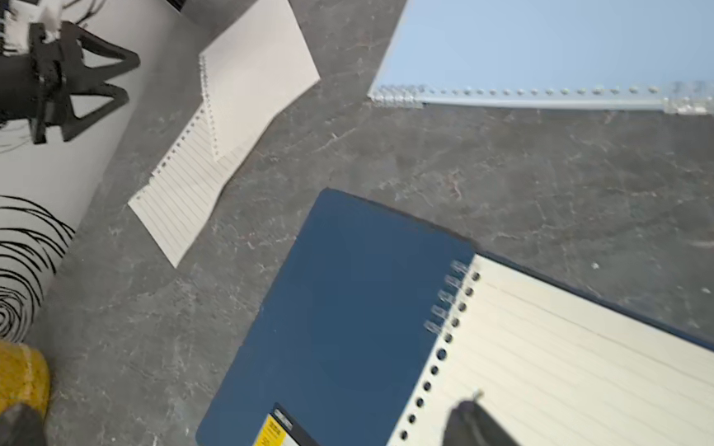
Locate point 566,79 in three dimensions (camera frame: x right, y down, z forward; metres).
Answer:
(0.132, -0.090, 0.384)

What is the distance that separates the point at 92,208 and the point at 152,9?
336 mm

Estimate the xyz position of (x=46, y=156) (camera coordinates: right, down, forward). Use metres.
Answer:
(-0.447, -0.085, 0.728)

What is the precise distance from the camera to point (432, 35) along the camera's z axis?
46.5 cm

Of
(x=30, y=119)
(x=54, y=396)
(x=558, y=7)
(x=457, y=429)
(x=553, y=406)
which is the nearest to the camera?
(x=457, y=429)

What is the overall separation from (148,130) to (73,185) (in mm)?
165

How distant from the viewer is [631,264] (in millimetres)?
329

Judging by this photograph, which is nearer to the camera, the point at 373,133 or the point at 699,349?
the point at 699,349

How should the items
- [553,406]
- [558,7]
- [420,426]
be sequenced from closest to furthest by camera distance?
[553,406] → [420,426] → [558,7]

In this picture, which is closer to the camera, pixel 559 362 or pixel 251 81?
pixel 559 362

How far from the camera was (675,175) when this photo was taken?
332mm

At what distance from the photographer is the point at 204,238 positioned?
21.30 inches

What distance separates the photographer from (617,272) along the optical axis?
0.331 meters

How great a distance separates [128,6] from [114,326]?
497 millimetres

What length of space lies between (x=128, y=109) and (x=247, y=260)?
446mm

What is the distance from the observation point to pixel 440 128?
16.95 inches

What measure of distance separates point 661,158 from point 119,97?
449 mm

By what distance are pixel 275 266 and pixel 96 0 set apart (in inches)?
22.16

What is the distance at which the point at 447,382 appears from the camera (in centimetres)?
35.6

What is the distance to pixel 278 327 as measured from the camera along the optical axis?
0.444 m

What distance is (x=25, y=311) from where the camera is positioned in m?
0.729

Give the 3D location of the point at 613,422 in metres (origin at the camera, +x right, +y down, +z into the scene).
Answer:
(0.114, 0.082, 0.309)

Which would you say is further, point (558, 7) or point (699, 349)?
point (558, 7)
